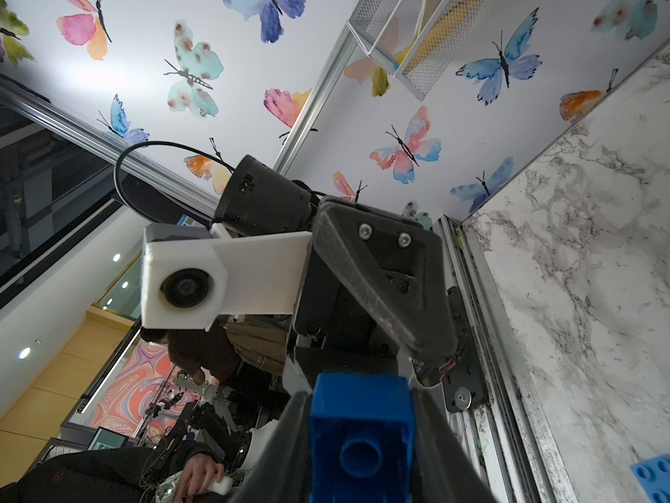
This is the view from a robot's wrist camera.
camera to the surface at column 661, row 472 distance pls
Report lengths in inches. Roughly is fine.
about 8 in
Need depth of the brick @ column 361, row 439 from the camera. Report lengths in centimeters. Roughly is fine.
about 8 cm
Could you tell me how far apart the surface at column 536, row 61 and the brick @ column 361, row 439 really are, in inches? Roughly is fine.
about 25 in
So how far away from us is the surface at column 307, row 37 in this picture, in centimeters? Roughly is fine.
about 48 cm
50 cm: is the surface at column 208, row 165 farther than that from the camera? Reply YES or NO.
YES
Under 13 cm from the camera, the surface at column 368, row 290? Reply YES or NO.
YES
